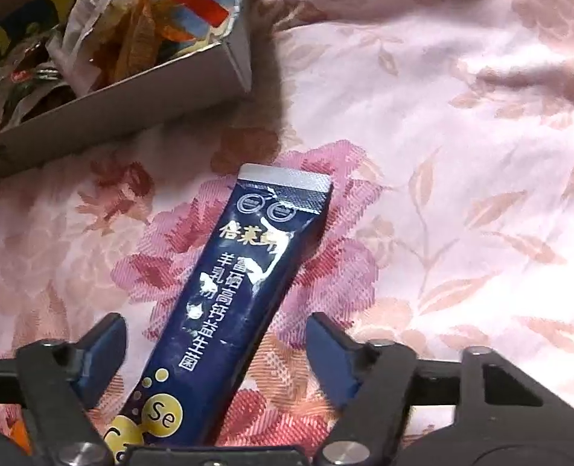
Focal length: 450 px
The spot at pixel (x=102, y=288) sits 0.189 m from the camera.
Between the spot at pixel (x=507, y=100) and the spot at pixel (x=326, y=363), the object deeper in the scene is the spot at pixel (x=507, y=100).
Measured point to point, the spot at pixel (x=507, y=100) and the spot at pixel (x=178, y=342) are 0.183 m apart.
